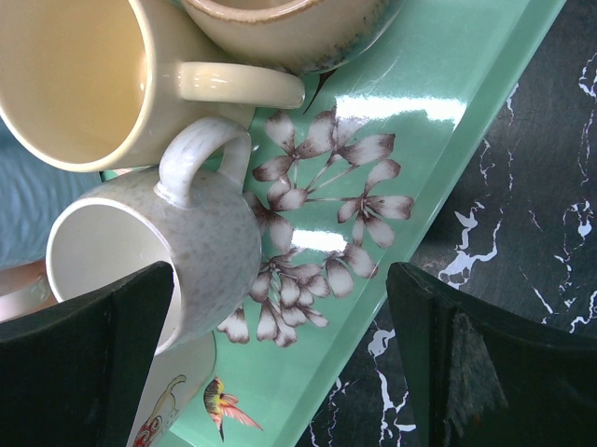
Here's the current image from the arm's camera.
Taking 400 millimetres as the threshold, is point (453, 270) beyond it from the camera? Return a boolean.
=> false
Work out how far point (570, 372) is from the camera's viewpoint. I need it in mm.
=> 53 millimetres
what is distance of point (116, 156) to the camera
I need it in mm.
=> 140 millimetres
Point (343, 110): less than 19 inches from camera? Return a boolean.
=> true
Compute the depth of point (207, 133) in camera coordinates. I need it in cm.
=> 15.3 centimetres
